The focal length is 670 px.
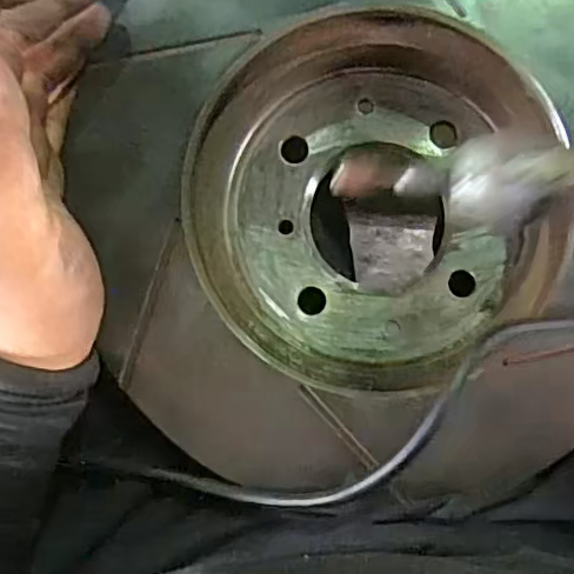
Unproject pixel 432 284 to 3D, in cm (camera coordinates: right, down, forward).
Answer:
(6.9, -0.1, 31.1)

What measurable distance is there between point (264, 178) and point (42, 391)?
0.14 m

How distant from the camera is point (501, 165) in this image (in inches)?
7.88

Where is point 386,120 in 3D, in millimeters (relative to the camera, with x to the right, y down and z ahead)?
(48, -77, 316)

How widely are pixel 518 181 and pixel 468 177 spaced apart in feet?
0.05

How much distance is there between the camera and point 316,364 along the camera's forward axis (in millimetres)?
289

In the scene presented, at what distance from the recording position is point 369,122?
0.32 meters

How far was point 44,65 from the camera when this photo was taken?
276 millimetres

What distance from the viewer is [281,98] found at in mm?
319

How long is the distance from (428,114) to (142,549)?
0.743 ft

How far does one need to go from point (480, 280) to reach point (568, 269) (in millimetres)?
47

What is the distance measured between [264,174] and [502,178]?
0.458 ft

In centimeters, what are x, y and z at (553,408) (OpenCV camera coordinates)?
(11.1, 5.1, 26.5)

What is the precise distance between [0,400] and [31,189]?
7.3cm

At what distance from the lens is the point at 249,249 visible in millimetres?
316

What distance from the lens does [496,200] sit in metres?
0.21

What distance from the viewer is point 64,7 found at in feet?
0.87

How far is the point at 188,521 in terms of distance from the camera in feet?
0.90
